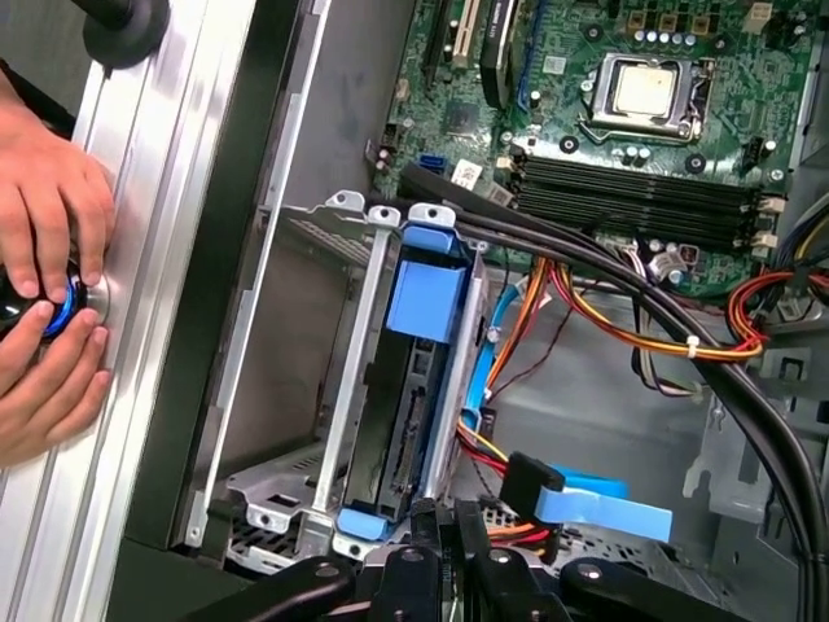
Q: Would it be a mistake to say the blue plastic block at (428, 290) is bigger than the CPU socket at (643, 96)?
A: yes
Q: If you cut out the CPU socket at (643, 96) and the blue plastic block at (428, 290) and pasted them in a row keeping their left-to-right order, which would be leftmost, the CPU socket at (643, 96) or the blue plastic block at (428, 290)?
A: the blue plastic block
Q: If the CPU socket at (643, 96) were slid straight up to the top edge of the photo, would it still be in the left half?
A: no
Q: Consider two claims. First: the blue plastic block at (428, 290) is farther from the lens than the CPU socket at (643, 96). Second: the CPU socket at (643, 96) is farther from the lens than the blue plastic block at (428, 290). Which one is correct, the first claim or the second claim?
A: the second claim
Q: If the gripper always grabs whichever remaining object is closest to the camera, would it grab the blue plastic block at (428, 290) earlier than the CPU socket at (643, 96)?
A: yes
